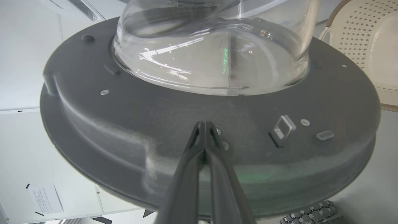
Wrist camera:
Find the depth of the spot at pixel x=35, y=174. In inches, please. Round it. Looks like 24in.
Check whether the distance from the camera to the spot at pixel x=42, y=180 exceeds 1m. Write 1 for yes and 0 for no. 0
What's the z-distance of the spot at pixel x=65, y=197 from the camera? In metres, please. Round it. I'd say 0.63m.
